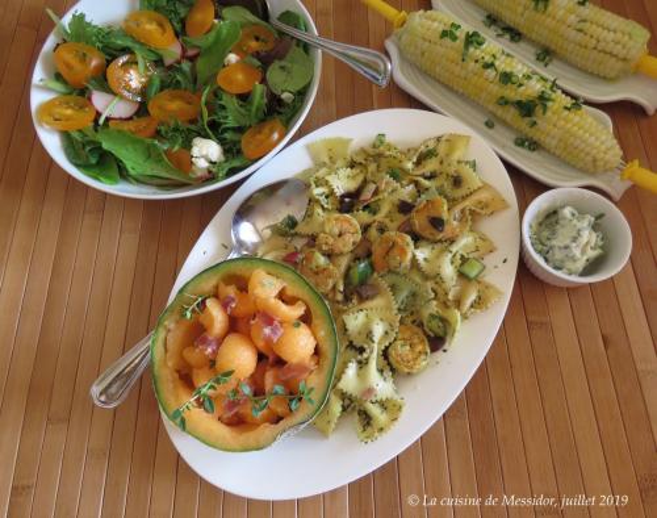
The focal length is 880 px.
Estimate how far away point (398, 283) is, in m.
0.63
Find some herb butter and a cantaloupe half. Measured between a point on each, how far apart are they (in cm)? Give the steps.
Herb butter: at (566, 239), depth ≈ 62.7 cm
Cantaloupe half: at (183, 391), depth ≈ 58.1 cm
Gap in the image plane ≈ 28.5 cm
Depth gap = 62.7 − 58.1 = 4.6 cm
Straight-line distance = √(gap in the image plane² + depth gap²) = √(28.5² + 4.6²) = 28.9 cm
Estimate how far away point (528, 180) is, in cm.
69.1
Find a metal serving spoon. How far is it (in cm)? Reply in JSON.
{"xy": [242, 245], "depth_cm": 64.7}
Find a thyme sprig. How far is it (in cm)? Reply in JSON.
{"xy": [268, 397], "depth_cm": 56.2}
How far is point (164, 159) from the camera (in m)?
0.67
